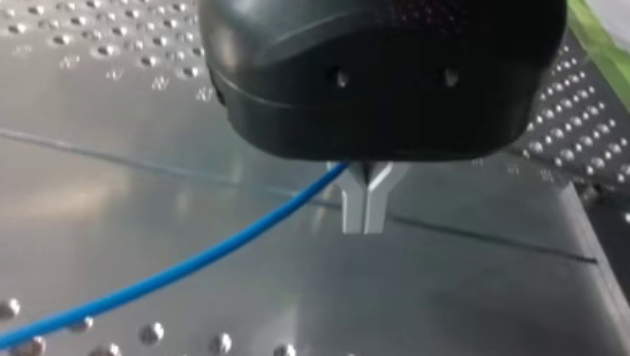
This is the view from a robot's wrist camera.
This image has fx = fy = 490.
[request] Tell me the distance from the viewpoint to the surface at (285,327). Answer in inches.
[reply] Estimated at 6.2 in.
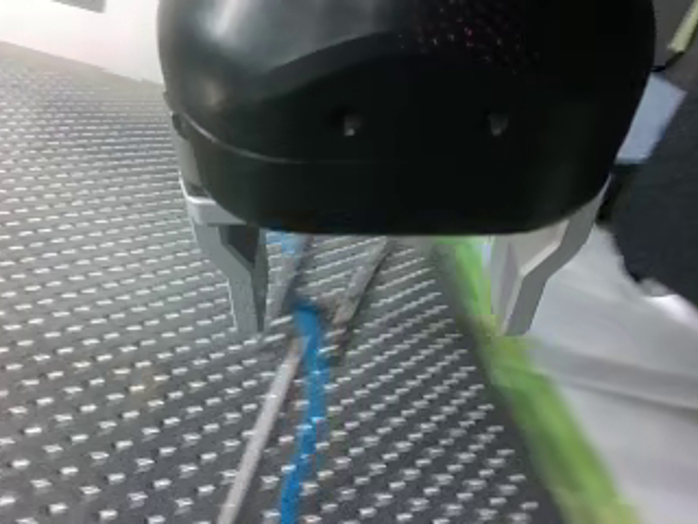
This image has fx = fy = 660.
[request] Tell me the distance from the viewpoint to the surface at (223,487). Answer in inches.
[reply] Estimated at 11.9 in.
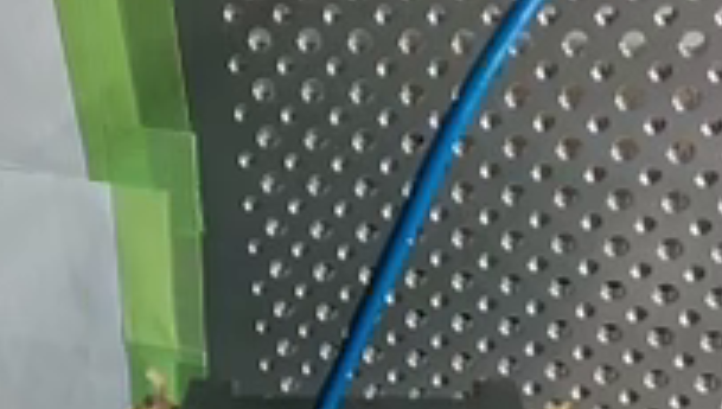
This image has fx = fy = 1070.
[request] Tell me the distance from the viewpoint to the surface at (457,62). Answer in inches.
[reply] Estimated at 16.1 in.
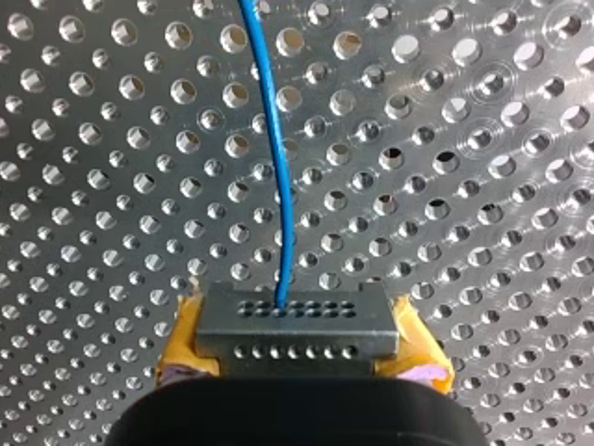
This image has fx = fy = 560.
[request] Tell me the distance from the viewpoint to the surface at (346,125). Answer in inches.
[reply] Estimated at 8.2 in.
